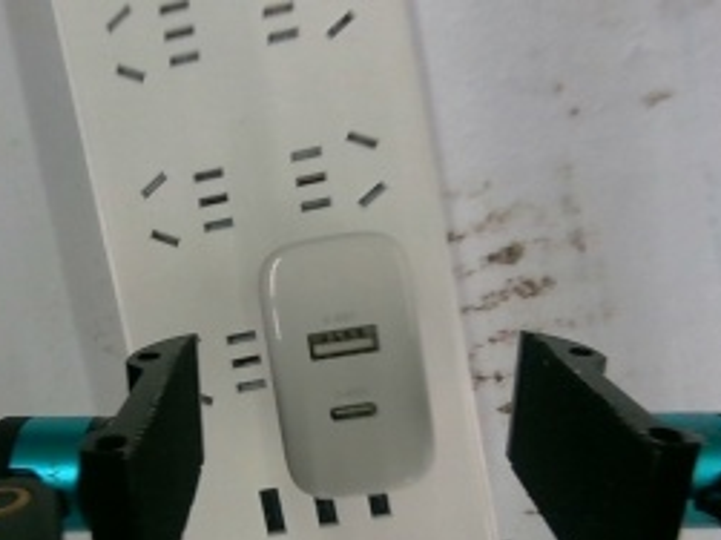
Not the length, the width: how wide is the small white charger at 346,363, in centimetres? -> 3.9 centimetres.
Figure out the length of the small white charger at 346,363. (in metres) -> 0.068 metres.
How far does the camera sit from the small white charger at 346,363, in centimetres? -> 16.1 centimetres.
